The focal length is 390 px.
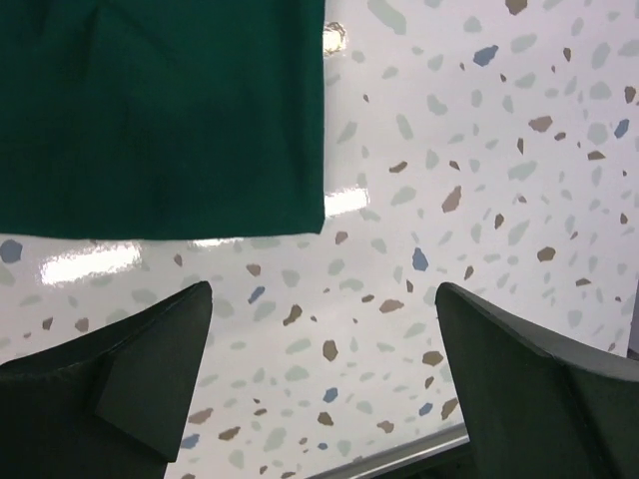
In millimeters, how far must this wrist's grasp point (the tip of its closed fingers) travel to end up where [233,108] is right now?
148

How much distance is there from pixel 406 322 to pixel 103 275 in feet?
0.763

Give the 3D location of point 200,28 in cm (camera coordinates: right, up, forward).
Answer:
(-7.3, 12.4, 22.3)

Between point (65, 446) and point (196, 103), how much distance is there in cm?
20.8

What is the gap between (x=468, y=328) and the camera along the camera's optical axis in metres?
0.118

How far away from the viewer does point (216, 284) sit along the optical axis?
0.914 ft

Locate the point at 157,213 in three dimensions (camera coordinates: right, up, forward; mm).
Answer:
(-109, 21, 250)

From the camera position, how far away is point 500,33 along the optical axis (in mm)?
269

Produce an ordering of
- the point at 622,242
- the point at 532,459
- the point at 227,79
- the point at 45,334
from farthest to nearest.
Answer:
the point at 622,242 → the point at 45,334 → the point at 227,79 → the point at 532,459

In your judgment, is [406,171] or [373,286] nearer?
[406,171]

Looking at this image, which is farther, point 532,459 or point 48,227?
point 48,227

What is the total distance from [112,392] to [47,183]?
20.1 cm

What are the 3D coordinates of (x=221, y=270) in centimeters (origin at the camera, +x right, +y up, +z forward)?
(-7.5, -1.8, 27.6)

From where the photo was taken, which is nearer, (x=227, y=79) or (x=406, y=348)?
(x=227, y=79)

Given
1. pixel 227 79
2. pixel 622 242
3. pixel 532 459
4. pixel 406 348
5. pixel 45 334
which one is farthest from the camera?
pixel 622 242

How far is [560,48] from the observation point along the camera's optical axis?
0.284 metres

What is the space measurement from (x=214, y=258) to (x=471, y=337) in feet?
0.652

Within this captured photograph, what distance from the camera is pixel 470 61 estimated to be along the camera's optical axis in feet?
0.887

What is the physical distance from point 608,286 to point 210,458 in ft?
1.324

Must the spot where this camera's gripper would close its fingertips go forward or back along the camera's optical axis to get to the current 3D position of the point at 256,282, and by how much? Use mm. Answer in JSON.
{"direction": "forward", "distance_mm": 136}

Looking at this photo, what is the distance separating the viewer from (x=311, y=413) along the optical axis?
34.0 centimetres

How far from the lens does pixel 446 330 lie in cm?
13.9

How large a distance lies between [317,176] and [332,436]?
0.782ft

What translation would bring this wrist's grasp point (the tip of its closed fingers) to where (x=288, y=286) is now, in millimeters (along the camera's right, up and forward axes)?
(-28, -13, 144)

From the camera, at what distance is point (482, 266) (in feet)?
1.094

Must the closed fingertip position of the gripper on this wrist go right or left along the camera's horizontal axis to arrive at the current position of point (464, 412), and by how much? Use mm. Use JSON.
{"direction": "right", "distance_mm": 45}

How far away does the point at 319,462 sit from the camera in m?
0.362
